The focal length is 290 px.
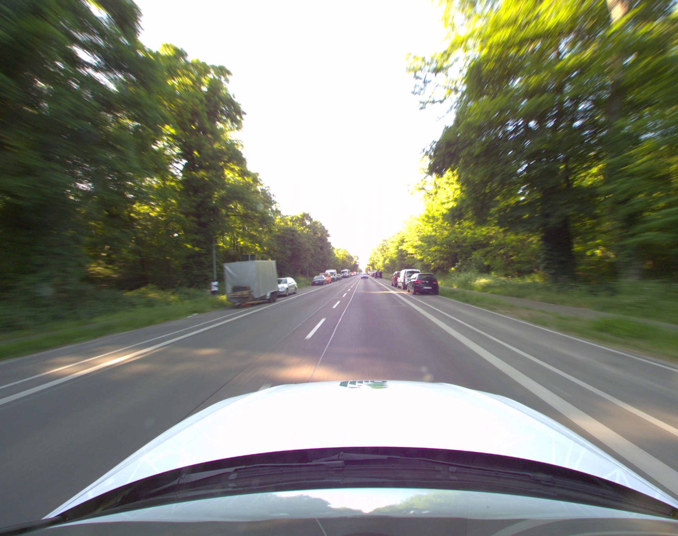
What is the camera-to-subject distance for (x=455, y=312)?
1030cm

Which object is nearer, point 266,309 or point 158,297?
point 266,309

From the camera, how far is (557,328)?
7344 millimetres

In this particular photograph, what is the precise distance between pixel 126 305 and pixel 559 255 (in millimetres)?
23944

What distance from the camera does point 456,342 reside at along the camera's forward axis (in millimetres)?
5954

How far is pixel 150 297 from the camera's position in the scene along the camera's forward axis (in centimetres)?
1912

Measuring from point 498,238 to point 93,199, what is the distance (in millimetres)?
26457

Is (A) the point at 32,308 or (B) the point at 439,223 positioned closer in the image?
(A) the point at 32,308

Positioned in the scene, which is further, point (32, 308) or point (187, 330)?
point (32, 308)

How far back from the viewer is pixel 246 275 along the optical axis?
16.0 meters

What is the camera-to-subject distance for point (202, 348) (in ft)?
21.4

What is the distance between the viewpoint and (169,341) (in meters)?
7.75

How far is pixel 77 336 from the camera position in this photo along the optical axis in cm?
902

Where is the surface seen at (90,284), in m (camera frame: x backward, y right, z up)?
(-17.86, -14.24, -0.93)

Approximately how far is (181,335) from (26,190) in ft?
27.0

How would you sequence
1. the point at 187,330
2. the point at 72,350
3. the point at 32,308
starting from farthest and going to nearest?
the point at 32,308 → the point at 187,330 → the point at 72,350

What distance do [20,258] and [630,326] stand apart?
20.8 m

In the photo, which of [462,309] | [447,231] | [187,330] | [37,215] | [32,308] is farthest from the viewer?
[447,231]

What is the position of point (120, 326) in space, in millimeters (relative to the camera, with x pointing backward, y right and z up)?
(-10670, -7539, -1999)

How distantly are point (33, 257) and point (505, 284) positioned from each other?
2425 cm

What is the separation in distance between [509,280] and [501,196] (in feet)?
23.4

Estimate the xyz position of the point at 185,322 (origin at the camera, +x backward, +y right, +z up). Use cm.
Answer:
(-1121, -565, -200)

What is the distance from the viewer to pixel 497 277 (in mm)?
23325
